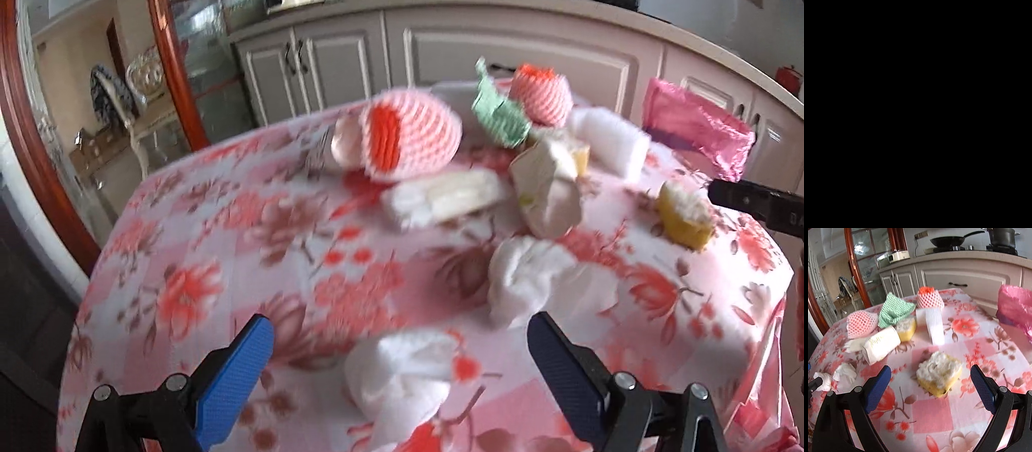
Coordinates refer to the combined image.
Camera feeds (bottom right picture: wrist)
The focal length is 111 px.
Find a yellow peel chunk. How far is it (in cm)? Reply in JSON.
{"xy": [939, 377], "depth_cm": 15.5}
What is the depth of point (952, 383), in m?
0.158
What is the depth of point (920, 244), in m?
1.127
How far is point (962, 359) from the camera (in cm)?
20.4
